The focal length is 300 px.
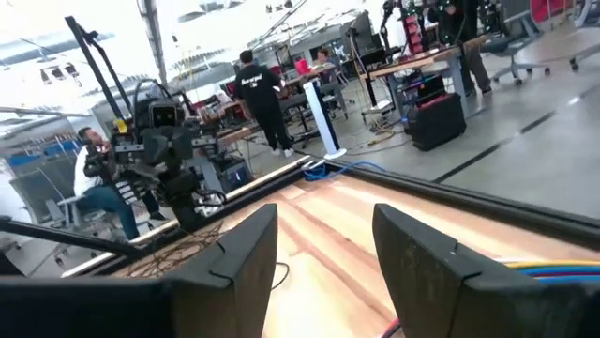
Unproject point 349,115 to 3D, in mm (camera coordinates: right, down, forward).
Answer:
(901, -900, 5408)

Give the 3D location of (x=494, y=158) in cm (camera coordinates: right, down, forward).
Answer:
(144.7, -6.1, 222.1)

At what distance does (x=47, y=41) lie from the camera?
4.047 meters

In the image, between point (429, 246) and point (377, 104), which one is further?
point (377, 104)

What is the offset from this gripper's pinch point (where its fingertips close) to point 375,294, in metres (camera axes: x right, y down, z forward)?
(0.076, 0.126, 0.232)

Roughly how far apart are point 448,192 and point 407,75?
3604mm

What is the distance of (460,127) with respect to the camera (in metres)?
2.873

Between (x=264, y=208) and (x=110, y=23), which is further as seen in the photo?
(x=110, y=23)

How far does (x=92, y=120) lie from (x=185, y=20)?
2038mm

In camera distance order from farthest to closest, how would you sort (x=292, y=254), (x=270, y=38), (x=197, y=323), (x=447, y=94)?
(x=270, y=38) → (x=447, y=94) → (x=292, y=254) → (x=197, y=323)

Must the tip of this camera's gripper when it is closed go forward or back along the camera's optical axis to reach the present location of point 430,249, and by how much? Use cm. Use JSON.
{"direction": "back", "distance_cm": 3.9}

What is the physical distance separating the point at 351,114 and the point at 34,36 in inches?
187.51

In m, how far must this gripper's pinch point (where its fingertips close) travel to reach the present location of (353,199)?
0.485

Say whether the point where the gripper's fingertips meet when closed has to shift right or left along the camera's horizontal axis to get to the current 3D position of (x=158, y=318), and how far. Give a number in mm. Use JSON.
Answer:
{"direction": "left", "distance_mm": 27}

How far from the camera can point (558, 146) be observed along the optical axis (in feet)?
6.739

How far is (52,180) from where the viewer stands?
3326 millimetres

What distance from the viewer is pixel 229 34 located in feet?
16.051

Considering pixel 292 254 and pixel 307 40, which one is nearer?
pixel 292 254

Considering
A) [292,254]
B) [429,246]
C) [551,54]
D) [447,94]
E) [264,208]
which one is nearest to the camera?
[429,246]

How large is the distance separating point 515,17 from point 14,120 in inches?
252.19

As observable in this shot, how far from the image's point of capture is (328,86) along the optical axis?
4.863m

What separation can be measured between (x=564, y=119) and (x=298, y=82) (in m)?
3.364

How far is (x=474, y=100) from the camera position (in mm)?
3588

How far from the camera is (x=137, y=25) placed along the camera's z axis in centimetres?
438.2

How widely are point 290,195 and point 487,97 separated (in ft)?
12.551

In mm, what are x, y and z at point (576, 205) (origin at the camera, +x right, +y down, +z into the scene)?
(1379, 192, 1490)

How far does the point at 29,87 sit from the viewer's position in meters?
3.999
